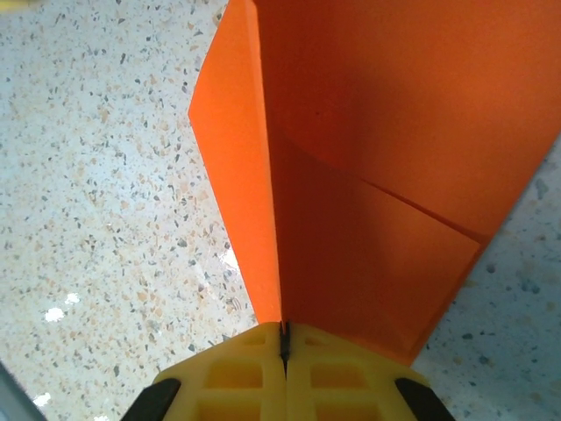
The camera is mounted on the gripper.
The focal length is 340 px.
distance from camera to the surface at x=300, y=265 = 10.2cm
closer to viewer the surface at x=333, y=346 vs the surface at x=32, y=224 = The surface at x=333, y=346
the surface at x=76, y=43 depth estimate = 14.7cm
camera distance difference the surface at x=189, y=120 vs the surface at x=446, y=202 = 3.9cm
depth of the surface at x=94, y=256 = 15.3cm
